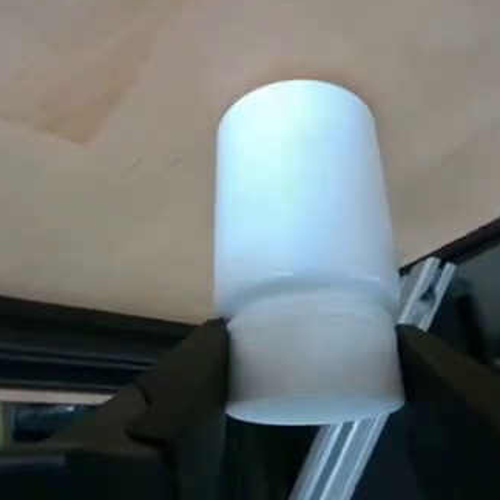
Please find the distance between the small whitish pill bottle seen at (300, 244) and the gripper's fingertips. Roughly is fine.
About 1 inch

